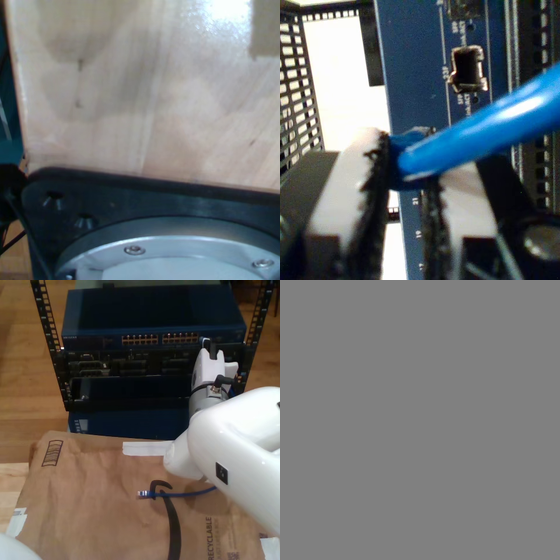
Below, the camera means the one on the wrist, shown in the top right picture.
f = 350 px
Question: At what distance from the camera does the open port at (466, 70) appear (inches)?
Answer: 5.2 inches.

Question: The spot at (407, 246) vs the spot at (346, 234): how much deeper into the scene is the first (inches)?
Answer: 3.3 inches.

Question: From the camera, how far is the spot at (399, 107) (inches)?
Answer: 5.3 inches.

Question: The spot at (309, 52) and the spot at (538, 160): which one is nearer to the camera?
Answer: The spot at (538, 160).

